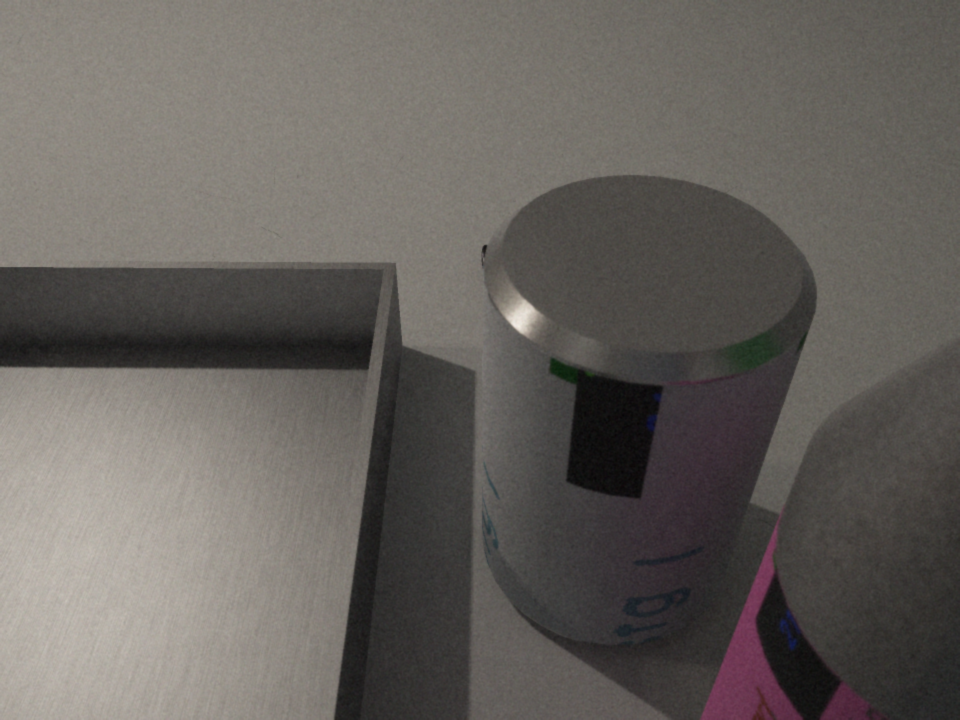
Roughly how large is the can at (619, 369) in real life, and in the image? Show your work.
True size ≈ 12.5 cm
Edges: (533, 620), (685, 181)
Size in pixels = √((685 - 533)² + (620 - 181)²) = 465 px
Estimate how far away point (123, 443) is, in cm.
29.3
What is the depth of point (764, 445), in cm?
20.0
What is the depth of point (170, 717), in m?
0.224
